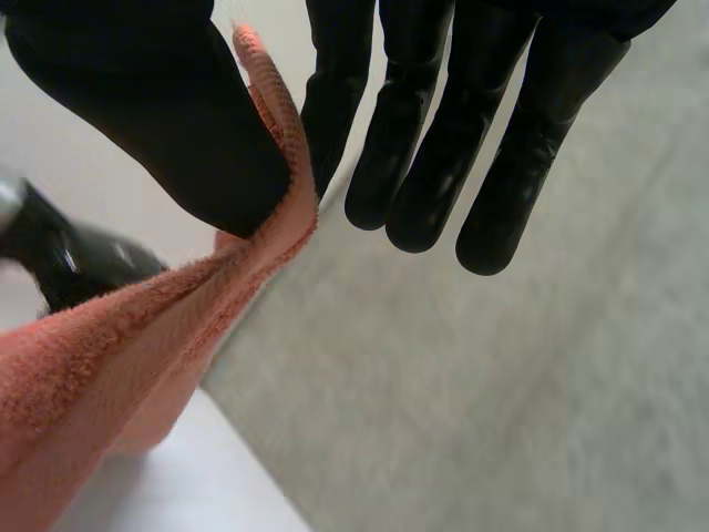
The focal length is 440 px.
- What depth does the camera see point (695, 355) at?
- The depth is 0.580 meters.
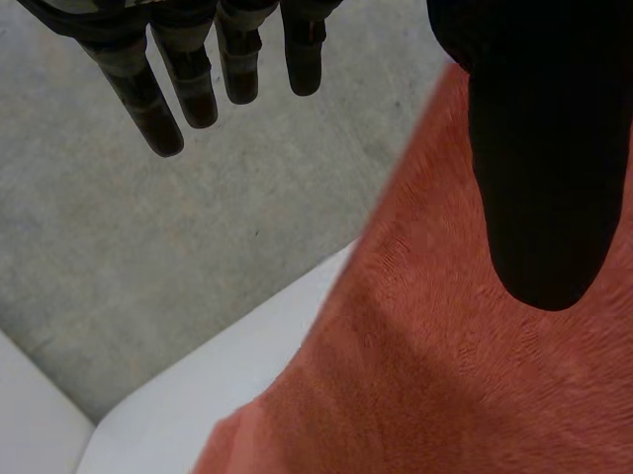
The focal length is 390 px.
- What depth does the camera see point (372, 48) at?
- The depth is 0.607 meters.
